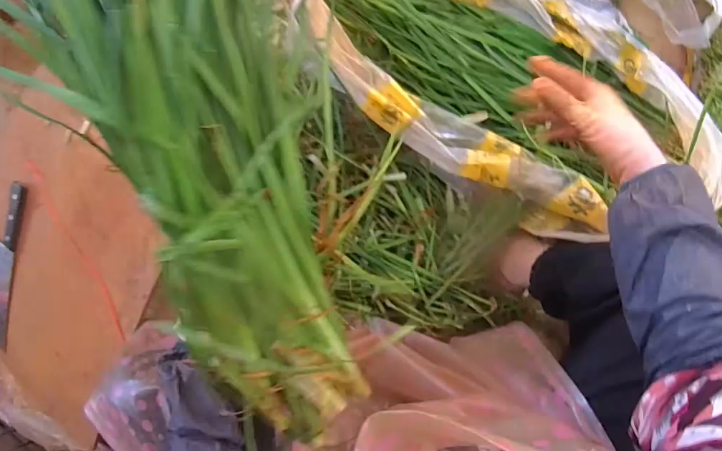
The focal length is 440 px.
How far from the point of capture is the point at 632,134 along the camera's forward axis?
301 millimetres

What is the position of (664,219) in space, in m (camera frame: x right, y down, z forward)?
(0.226, -0.002, 0.273)

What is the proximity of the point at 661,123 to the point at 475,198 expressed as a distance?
1.014ft

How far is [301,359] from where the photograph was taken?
27.0 centimetres

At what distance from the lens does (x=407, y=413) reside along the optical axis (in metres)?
0.23

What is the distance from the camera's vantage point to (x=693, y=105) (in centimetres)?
41.4

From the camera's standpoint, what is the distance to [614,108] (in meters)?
0.31

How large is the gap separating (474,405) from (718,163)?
0.39 m

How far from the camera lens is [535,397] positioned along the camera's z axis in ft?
1.36

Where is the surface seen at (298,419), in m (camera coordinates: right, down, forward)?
(-0.044, 0.133, 0.279)

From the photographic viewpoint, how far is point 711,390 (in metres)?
0.21

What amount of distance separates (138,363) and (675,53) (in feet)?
3.36

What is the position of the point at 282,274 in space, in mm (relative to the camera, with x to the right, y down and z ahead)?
(-46, 29, 257)

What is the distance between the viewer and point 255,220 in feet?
0.80

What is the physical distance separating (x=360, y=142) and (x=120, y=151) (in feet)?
1.64

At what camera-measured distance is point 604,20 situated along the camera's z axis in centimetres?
50.3
